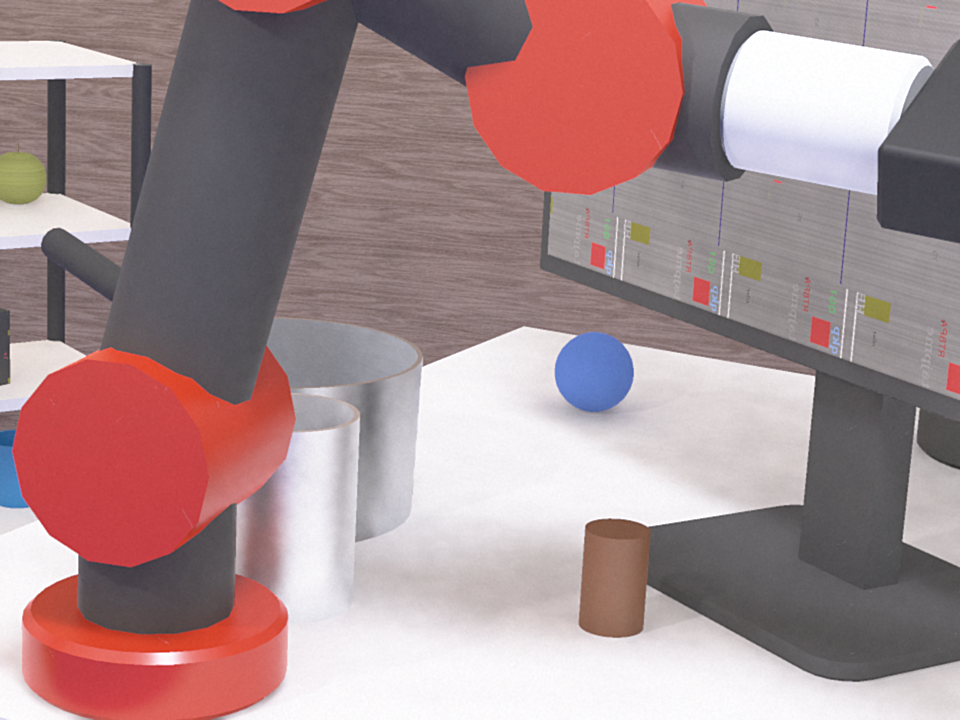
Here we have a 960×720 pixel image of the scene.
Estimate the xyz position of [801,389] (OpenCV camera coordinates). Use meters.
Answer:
(0.243, 0.022, 1.609)

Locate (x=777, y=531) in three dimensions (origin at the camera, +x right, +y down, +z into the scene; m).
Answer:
(0.174, 0.101, 1.247)

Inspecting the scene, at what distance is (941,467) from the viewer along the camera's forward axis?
1.427m

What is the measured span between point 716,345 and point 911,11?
2482mm

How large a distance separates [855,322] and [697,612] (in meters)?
0.176

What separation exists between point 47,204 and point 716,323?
129.4cm

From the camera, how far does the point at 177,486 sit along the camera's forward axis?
0.935 m

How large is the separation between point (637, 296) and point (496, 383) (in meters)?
0.302

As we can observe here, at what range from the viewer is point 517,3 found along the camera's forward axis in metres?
0.905

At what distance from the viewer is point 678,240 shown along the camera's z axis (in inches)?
49.38

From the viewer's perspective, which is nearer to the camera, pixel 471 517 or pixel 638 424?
pixel 471 517

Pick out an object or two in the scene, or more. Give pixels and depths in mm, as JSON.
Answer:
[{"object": "cylinder", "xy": [614, 577], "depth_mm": 1089}]

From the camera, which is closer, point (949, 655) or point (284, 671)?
point (284, 671)

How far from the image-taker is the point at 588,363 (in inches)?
58.53

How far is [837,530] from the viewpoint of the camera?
1171 mm

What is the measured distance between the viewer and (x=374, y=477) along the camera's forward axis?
1.218 m

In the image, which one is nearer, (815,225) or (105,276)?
(815,225)

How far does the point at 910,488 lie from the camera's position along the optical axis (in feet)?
4.518
